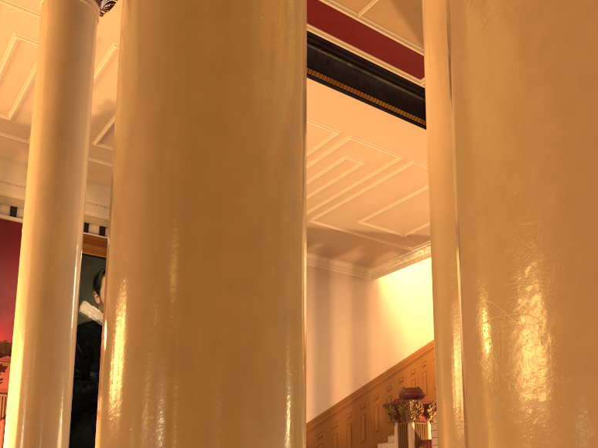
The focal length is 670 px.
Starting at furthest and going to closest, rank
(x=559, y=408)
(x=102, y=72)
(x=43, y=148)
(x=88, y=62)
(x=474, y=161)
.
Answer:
(x=102, y=72) > (x=88, y=62) > (x=43, y=148) > (x=474, y=161) > (x=559, y=408)

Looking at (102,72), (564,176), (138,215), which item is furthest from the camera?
(102,72)

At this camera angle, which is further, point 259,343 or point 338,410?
point 338,410

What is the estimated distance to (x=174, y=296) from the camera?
1.05 metres

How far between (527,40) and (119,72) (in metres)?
0.97

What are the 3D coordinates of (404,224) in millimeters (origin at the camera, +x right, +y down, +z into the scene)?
(1675, 5, 10793)

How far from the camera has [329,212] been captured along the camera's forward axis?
34.0 ft

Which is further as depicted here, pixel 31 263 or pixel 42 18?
pixel 42 18

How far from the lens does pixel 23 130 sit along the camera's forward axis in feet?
27.3

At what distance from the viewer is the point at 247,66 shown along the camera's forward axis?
122cm

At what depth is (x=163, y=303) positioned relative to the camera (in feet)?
3.43

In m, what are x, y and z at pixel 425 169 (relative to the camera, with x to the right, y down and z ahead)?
(1.66, -0.71, 9.12)

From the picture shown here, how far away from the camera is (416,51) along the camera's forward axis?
6681 millimetres

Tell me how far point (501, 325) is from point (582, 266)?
0.23ft

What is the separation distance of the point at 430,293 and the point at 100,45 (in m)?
8.57

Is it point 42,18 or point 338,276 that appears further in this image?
point 338,276

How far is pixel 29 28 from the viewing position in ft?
22.1

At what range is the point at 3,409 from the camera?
4.89 metres

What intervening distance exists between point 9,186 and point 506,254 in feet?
30.2

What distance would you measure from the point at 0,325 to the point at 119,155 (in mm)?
8210

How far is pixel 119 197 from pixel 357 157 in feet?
25.5

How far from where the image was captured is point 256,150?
1.17 m

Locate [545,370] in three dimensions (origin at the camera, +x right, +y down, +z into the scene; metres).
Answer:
(0.15, 0.09, 0.40)
